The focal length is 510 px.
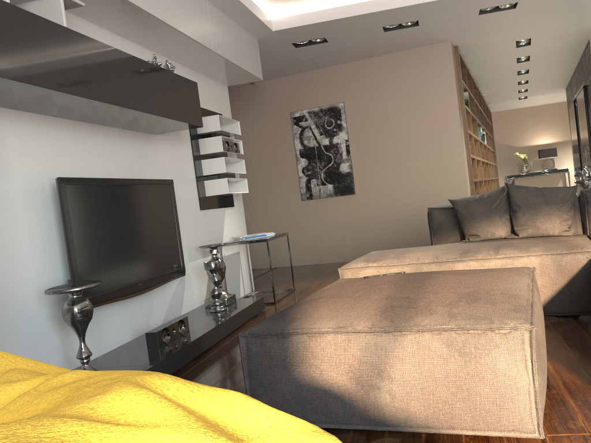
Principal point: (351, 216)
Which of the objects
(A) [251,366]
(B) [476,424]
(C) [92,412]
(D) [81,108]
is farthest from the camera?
(D) [81,108]

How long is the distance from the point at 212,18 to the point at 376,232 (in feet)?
10.8

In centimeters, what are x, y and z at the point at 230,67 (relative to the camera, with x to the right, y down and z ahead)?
(-107, -132, 450)

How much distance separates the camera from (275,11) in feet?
16.0

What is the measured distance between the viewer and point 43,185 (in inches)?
103

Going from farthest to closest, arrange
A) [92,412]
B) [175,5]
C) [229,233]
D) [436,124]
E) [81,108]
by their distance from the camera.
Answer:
[436,124]
[229,233]
[175,5]
[81,108]
[92,412]

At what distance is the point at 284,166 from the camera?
266 inches

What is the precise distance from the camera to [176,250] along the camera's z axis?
11.7 ft

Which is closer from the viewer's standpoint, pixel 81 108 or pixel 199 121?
pixel 81 108

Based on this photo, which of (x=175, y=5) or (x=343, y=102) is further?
(x=343, y=102)

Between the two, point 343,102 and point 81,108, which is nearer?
point 81,108

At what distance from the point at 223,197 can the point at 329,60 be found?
242 centimetres

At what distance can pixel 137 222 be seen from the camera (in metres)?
3.15

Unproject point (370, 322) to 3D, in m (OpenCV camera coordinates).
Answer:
(0.07, 0.37, 1.76)

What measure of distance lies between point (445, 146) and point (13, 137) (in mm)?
4549

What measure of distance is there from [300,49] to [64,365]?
4036 millimetres

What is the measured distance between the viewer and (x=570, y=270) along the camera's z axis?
282 cm

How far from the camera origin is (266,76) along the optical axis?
6.54 meters

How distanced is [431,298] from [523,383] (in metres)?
0.44

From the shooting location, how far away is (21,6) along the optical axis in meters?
2.39

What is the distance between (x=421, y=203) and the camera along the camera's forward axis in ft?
20.3

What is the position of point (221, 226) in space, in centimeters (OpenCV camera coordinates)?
(-119, 9, 464)

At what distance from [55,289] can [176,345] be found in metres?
0.82
